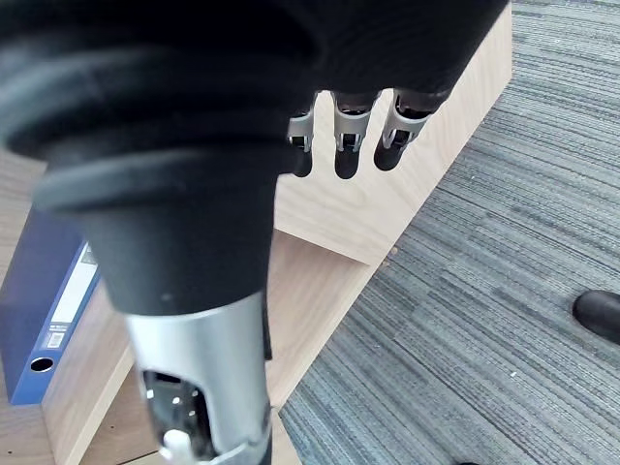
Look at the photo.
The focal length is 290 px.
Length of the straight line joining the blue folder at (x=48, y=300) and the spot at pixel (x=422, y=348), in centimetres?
Estimated: 61.0 cm.
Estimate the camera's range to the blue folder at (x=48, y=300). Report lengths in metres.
The camera is 0.357 m from the blue folder at (x=48, y=300).
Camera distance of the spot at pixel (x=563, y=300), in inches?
The spot at pixel (x=563, y=300) sits about 18.8 in away.
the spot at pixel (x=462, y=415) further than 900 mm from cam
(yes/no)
no
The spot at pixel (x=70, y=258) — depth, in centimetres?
Roughly 34.3 cm from the viewpoint.
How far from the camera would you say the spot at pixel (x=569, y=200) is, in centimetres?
49.6 cm.
